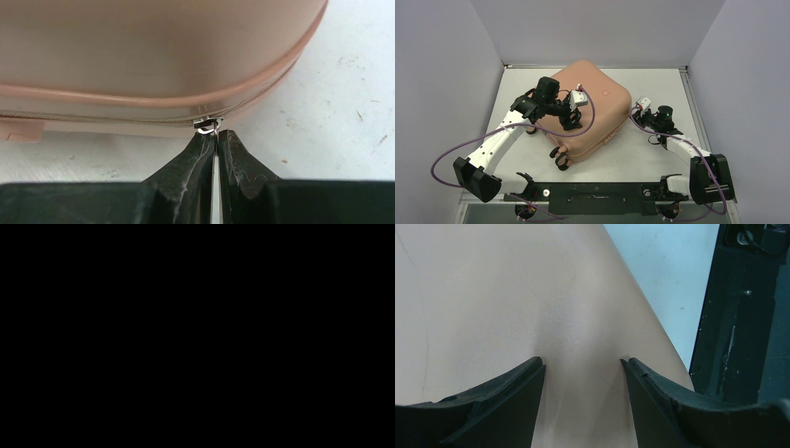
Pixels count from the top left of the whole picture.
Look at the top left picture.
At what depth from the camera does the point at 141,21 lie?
94mm

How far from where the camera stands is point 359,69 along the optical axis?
10.68 inches

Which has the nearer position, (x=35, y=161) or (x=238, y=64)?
(x=238, y=64)

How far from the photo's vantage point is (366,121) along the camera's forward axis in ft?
0.837

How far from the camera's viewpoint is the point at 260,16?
0.097 meters

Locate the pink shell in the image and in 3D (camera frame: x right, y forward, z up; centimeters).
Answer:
(145, 12), at (-1.7, 9.1, 3.2)

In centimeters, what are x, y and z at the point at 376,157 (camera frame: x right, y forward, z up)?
(16.5, 24.5, -4.2)

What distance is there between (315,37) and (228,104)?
195 millimetres

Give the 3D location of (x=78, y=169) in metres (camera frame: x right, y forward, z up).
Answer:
(-0.097, 0.240, -0.047)

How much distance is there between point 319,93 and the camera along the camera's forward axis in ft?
0.862

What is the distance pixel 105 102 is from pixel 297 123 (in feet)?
0.595

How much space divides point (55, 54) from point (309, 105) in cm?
22.0

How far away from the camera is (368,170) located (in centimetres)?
24.2

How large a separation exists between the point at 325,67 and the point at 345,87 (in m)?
0.028

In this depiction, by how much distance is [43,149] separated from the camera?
0.801 feet

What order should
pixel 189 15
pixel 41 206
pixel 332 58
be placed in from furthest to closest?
pixel 332 58, pixel 189 15, pixel 41 206

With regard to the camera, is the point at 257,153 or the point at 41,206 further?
the point at 257,153

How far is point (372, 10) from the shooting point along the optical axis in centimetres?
29.3
